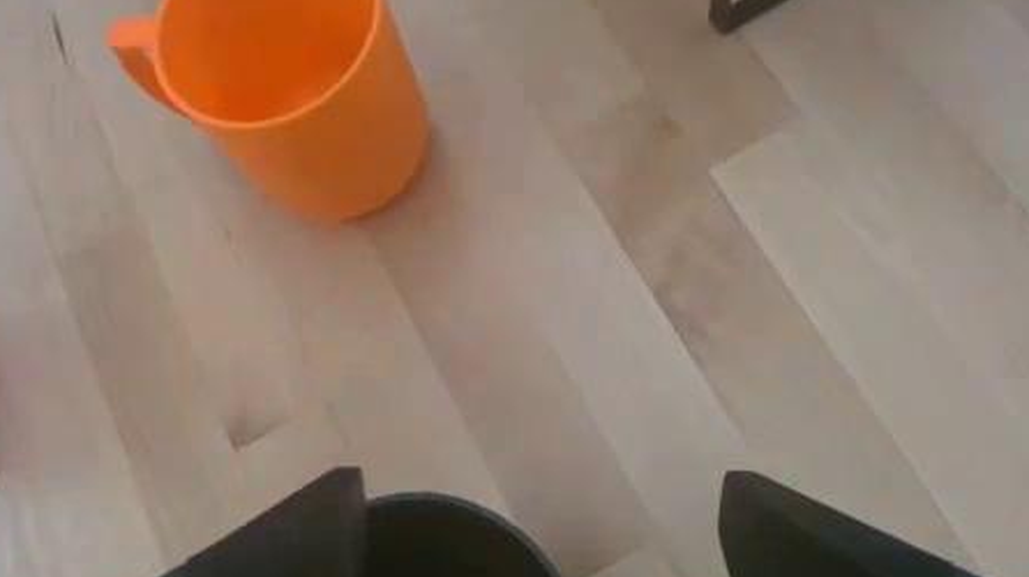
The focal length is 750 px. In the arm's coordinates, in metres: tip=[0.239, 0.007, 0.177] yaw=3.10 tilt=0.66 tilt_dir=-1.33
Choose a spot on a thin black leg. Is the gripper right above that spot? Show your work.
Thin black leg: at (730, 15)
Where the gripper would land: (615, 562)
Gap right in the image: about 0.059 m
Gap up in the image: about 0.229 m
Image right, in the arm's axes = (cos(yaw), sin(yaw)) = (cos(3.10), sin(3.10)) = (-0.999, 0.042)
Image up, in the arm's axes = (-sin(yaw), cos(yaw)) = (-0.042, -0.999)
Move = gap right * image right + gap up * image up = 0.059 * (-0.999, 0.042) + 0.229 * (-0.042, -0.999) = (-0.069, -0.226) m
Goal = tip + move = (0.239, 0.007) + (-0.069, -0.226) = (0.170, -0.219) m
Distance to move = sqrt((-0.069)^2 + (-0.226)^2) = 0.236 m
Lined up (within 0.02 m)? 0.236 >= 0.02, so no
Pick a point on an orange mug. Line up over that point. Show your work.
Orange mug: at (264, 51)
Where the gripper would land: (615, 562)
Gap right in the image: about -0.129 m
Gap up in the image: about 0.200 m
Image right, in the arm's axes = (cos(yaw), sin(yaw)) = (cos(3.10), sin(3.10)) = (-0.999, 0.042)
Image up, in the arm's axes = (-sin(yaw), cos(yaw)) = (-0.042, -0.999)
Move = gap right * image right + gap up * image up = -0.129 * (-0.999, 0.042) + 0.200 * (-0.042, -0.999) = (0.120, -0.205) m
Goal = tip + move = (0.239, 0.007) + (0.120, -0.205) = (0.359, -0.198) m
Distance to move = sqrt(0.120^2 + (-0.205)^2) = 0.238 m
Already lined up (within 0.02 m)? 0.238 >= 0.02, so no
